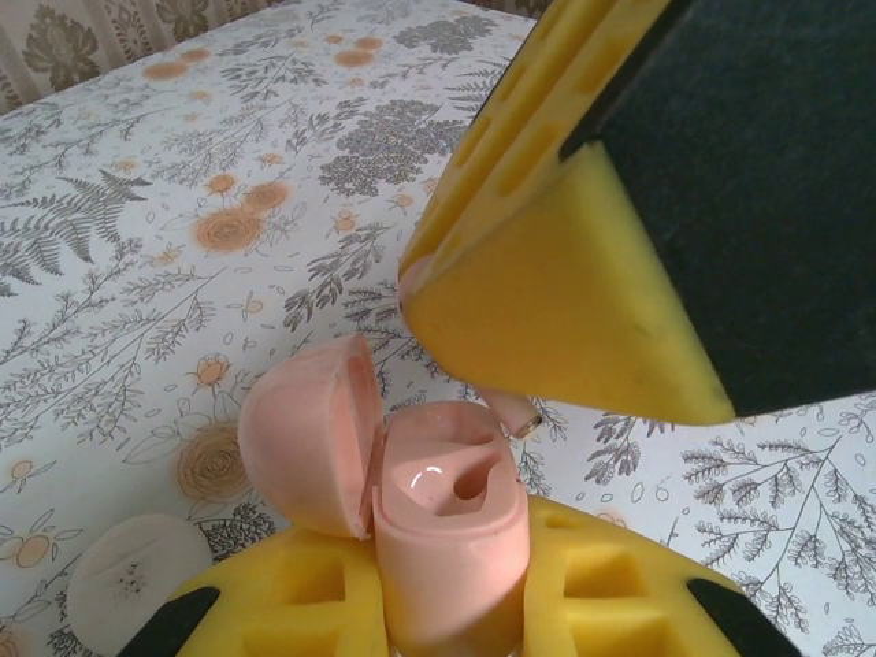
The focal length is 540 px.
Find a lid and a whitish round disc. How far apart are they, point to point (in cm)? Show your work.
Lid: at (311, 437), depth ~ 6.2 cm
Whitish round disc: at (126, 575), depth ~ 19.3 cm
Gap across the image ~ 12.7 cm
Depth gap = 19.3 - 6.2 = 13.1 cm
Straight-line distance = sqrt(gap across the image**2 + depth gap**2) = sqrt(12.7**2 + 13.1**2) = 18.2 cm
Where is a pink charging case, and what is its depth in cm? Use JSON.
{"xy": [427, 482], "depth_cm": 7.4}
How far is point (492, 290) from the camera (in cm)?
6.2
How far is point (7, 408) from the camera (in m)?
0.261
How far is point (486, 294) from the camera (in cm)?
6.3
